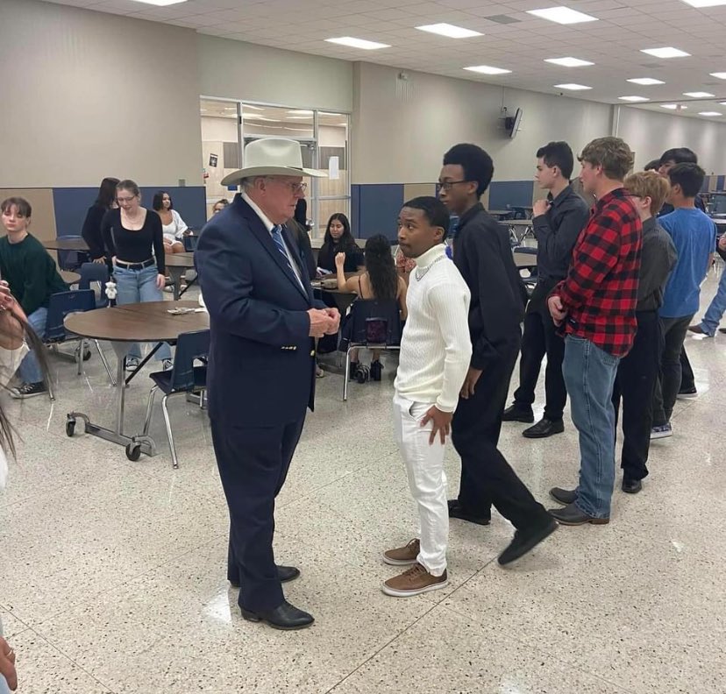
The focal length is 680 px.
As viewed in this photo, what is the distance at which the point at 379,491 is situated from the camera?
3400 mm

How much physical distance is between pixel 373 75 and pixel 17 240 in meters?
9.38

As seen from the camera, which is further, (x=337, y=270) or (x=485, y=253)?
(x=337, y=270)

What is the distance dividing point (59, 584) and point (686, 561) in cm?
251

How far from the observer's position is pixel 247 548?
2217 millimetres

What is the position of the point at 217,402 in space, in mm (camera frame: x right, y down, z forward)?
(-458, 176, 2133)

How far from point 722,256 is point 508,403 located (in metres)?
3.39

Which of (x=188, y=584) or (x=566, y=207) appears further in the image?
(x=566, y=207)

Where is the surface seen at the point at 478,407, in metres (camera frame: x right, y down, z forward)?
(0.44, 0.23, 2.59)

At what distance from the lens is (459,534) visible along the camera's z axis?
298 centimetres

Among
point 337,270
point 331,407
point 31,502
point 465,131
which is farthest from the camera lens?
point 465,131

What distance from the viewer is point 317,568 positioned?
2717mm

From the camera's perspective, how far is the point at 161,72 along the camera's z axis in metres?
9.41

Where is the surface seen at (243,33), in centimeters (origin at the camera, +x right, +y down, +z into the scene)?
(-176, -460, 993)

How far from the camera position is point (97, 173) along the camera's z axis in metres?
9.02

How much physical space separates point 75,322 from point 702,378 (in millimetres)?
4686

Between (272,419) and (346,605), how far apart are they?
836mm

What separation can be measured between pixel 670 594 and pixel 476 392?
3.47 ft

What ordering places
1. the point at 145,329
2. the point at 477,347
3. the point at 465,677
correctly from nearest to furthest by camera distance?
the point at 465,677 → the point at 477,347 → the point at 145,329

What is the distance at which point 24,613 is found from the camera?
7.92 ft

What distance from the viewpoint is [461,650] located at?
2.24 meters

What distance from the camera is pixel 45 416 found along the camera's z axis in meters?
4.42
